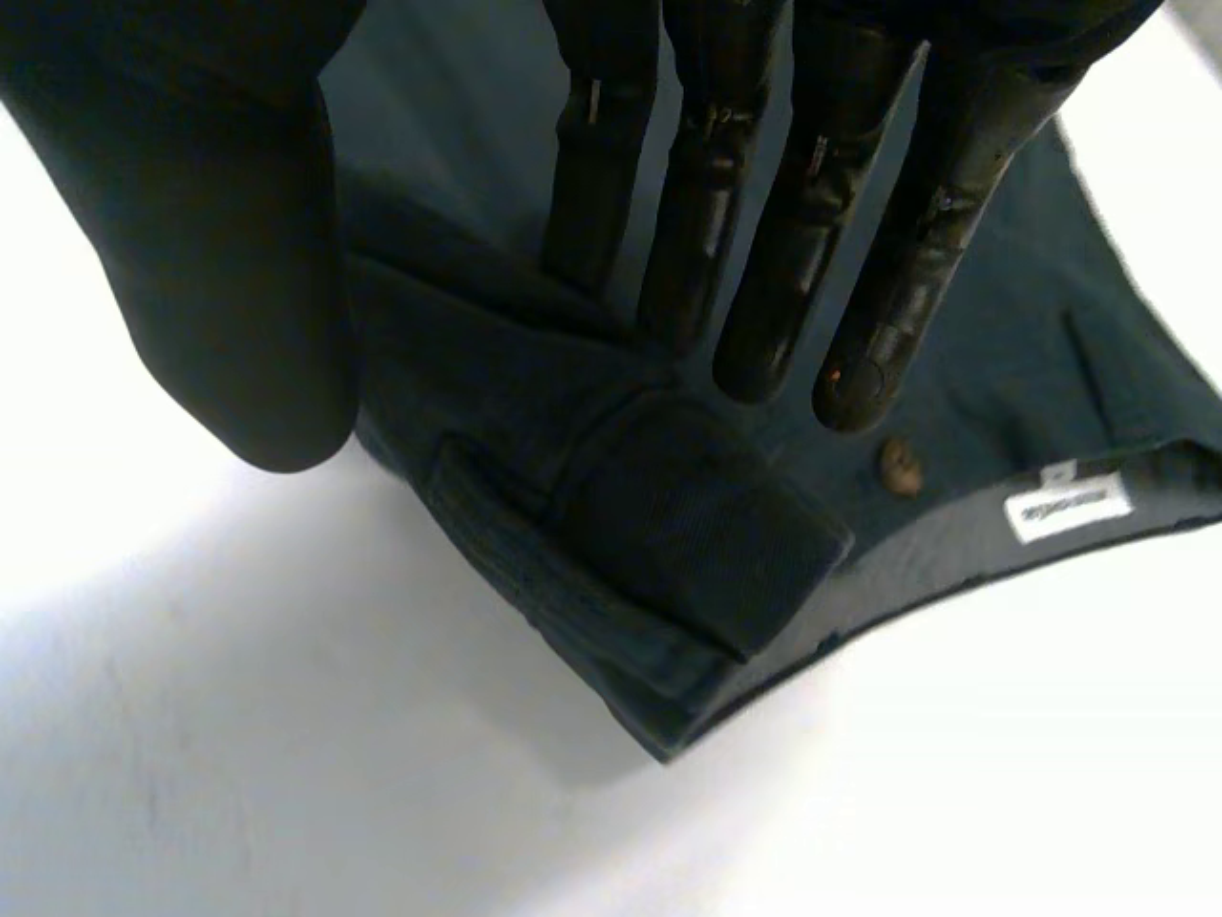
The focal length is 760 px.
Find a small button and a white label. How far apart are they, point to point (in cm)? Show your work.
Small button: at (892, 467), depth ≈ 24.2 cm
White label: at (1072, 507), depth ≈ 27.1 cm
Offset across the image ≈ 7.8 cm
Depth offset = 27.1 − 24.2 = 2.9 cm
Straight-line distance = √(offset across the image² + depth offset²) = √(7.8² + 2.9²) = 8.3 cm
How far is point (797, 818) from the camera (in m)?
0.193
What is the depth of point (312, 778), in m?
0.153
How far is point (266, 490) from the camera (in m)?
0.170
